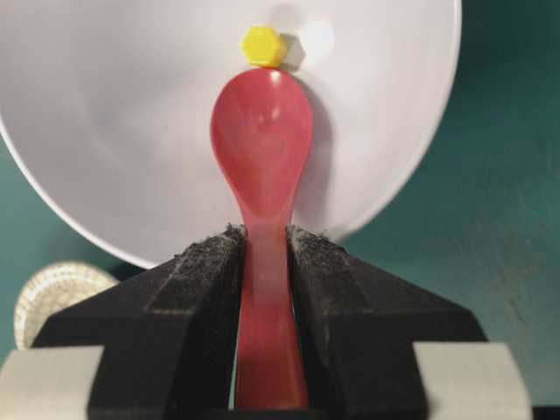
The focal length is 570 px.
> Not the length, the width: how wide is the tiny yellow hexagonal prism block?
The tiny yellow hexagonal prism block measures 1.8 centimetres across.
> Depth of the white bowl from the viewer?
Measured from the camera, the white bowl is 22.4 centimetres away.
